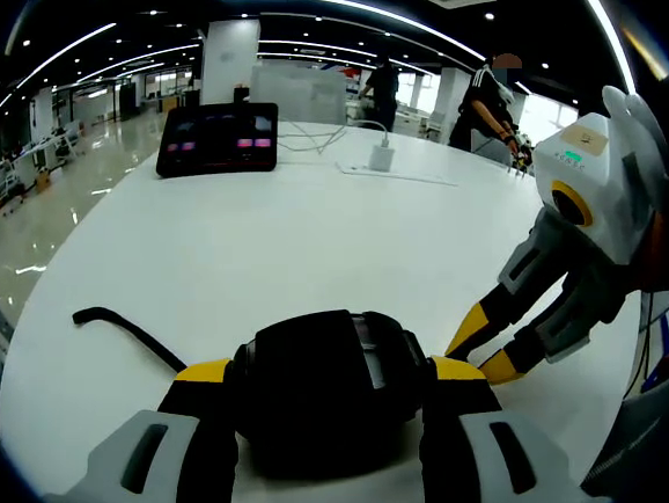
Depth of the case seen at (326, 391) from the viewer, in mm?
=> 67 millimetres
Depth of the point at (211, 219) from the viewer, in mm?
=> 275 millimetres
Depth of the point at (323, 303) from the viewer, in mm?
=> 202 millimetres
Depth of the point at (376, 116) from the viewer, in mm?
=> 2456 millimetres
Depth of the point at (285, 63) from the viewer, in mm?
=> 4828 millimetres
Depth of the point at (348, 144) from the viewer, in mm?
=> 692 millimetres
